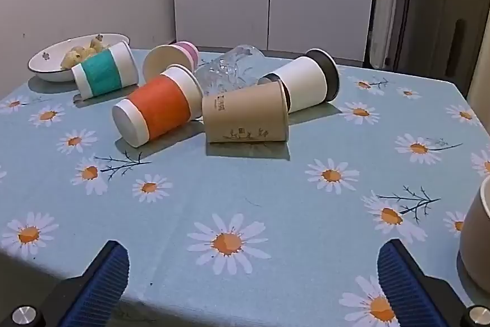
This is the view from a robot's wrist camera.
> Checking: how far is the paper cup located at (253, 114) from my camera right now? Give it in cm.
35.7 centimeters
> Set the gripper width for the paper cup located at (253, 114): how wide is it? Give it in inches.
2.3 inches
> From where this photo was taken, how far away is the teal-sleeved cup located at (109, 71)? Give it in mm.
465 millimeters
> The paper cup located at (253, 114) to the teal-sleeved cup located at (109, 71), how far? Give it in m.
0.248 meters
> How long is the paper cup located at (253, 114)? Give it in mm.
89 millimeters
